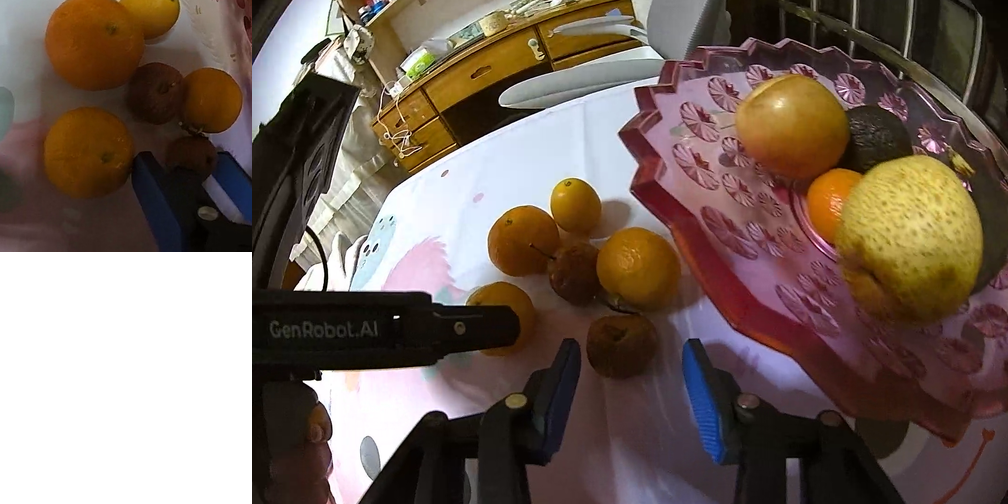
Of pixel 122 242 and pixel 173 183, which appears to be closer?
pixel 173 183

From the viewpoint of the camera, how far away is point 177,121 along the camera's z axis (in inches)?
6.91

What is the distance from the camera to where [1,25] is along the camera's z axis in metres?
0.119

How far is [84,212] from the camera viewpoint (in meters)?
0.144

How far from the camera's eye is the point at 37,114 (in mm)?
130

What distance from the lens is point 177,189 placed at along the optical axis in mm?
97

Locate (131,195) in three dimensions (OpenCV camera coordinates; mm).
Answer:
(4, 40, 159)

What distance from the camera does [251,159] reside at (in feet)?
0.737

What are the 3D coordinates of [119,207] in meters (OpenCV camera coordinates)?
(-0.002, 0.046, 0.155)

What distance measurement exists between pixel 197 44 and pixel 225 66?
34mm

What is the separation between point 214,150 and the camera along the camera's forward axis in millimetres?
161

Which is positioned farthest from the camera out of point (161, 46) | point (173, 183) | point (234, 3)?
point (234, 3)

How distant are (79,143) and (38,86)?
0.041 meters

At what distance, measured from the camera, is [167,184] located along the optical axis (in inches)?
3.91

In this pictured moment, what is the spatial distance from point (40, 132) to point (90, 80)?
0.120ft

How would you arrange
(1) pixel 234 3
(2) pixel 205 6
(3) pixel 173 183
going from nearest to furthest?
1. (3) pixel 173 183
2. (2) pixel 205 6
3. (1) pixel 234 3

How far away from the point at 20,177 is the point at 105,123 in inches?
1.94

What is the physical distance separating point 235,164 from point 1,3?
6.60 inches

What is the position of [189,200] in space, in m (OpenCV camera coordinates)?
(0.022, 0.025, 0.092)

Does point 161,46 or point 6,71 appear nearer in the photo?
point 6,71

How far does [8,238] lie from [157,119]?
0.314ft

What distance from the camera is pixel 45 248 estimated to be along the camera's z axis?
133 mm
